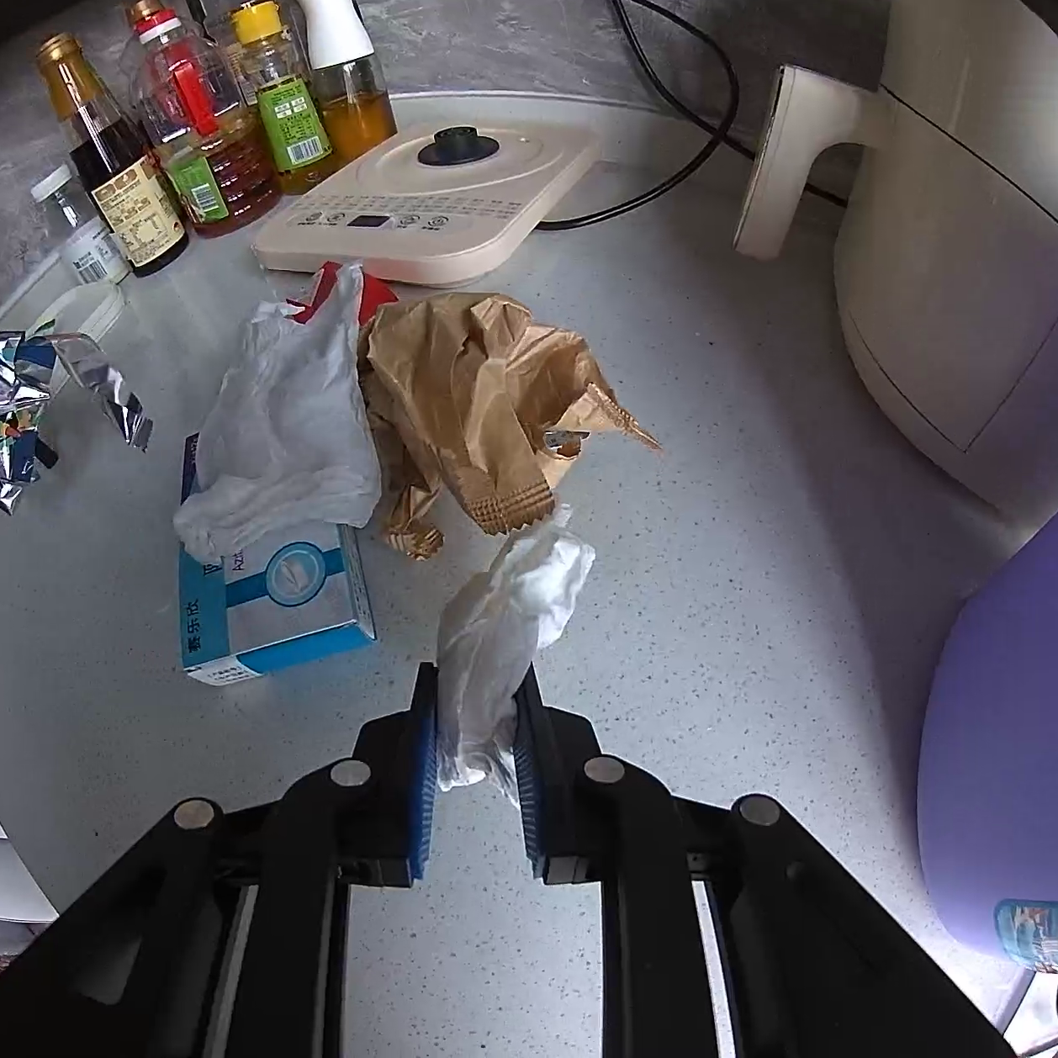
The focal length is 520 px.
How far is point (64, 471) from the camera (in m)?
0.239
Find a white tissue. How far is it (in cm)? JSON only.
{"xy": [514, 608], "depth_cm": 10.8}
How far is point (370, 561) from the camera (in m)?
0.182
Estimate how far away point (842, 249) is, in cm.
18.8
